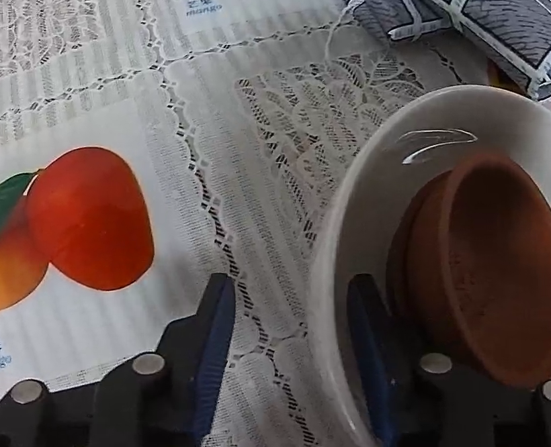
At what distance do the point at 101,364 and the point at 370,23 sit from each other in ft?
0.585

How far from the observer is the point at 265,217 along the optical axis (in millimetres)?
147

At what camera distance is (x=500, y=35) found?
0.125 metres

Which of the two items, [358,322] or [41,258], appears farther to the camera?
[41,258]

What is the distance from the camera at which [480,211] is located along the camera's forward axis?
0.406 feet

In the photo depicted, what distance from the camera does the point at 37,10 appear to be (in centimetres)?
15.5

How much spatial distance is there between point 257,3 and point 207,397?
0.554ft

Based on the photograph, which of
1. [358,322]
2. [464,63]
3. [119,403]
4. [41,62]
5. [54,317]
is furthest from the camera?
[464,63]

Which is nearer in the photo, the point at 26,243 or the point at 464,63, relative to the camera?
the point at 26,243

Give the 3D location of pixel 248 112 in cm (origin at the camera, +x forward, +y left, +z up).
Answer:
(15.6, 1.1, 4.3)

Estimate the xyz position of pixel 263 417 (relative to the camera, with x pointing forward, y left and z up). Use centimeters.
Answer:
(13.0, 0.5, -6.6)

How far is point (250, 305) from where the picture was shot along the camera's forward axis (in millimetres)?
139

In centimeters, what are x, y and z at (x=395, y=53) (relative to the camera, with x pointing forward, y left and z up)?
(17.1, -5.5, 7.7)

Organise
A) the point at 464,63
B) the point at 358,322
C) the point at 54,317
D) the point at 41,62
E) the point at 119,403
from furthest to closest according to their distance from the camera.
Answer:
the point at 464,63 → the point at 41,62 → the point at 54,317 → the point at 358,322 → the point at 119,403

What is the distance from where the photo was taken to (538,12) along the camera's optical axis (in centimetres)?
12.1

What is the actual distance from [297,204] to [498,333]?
0.084 m

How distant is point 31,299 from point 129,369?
74 millimetres

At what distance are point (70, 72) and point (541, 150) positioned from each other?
184 millimetres

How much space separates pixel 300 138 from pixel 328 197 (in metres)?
0.025

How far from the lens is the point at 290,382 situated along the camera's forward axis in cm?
13.4

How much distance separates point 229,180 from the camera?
14.8cm

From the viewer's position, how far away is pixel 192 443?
0.066m

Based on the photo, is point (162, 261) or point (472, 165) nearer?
point (472, 165)
